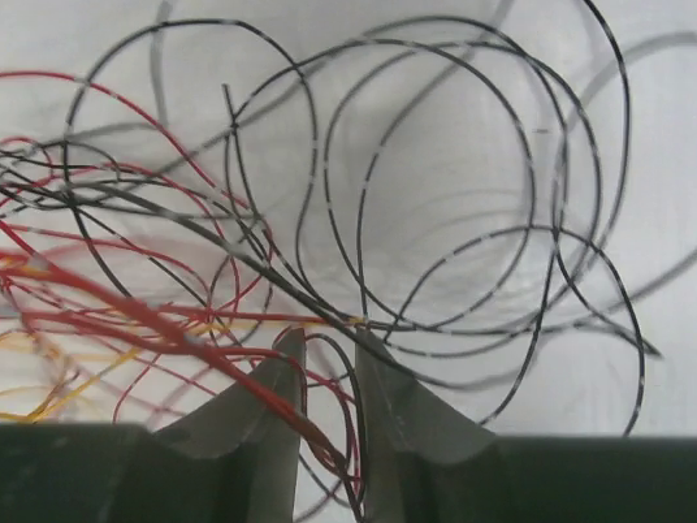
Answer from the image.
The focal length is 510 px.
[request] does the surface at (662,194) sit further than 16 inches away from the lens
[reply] no
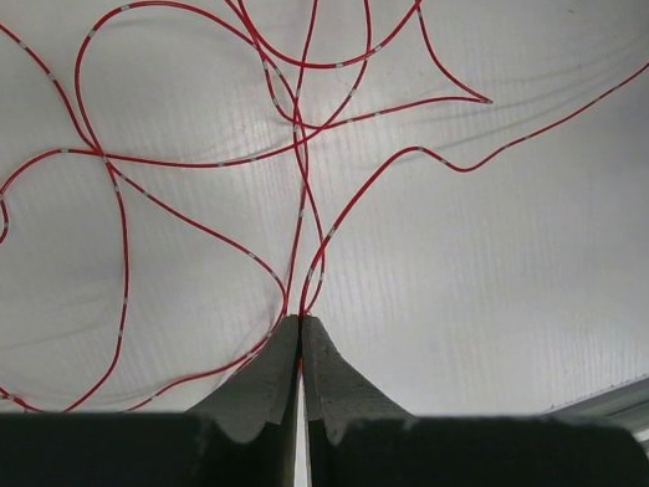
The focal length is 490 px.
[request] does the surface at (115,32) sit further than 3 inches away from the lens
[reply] yes
